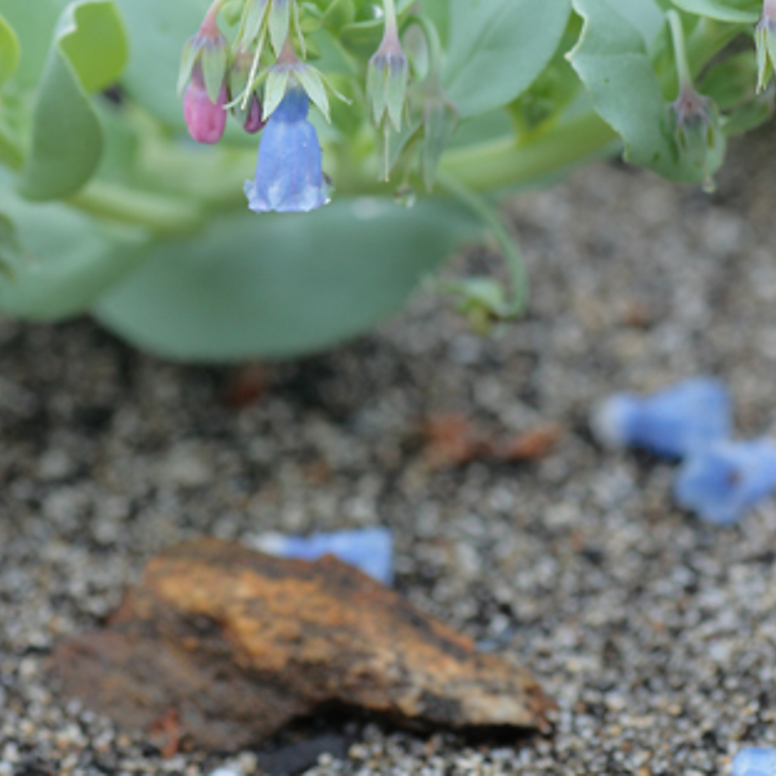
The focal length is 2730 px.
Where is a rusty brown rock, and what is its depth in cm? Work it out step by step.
Pixel: (279, 655)
Opposite edges: (60, 645), (538, 685)
Size in the image = √((538 − 60)² + (685 − 645)²) = 480 px
Real size ≈ 4.6 cm
Depth = focal length × real size ÷ size in the image = 2730 × 4.6 ÷ 480 = 26.2 cm
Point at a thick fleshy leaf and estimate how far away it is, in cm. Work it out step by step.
Pixel: (282, 282)
Opposite edges: (103, 322), (481, 232)
Size in the image = √((481 − 103)² + (322 − 232)²) = 389 px
Real size ≈ 4.0 cm
Depth = focal length × real size ÷ size in the image = 2730 × 4.0 ÷ 389 = 28.1 cm
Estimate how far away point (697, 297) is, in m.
0.320
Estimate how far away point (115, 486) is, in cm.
28.9
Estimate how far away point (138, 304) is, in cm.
28.2
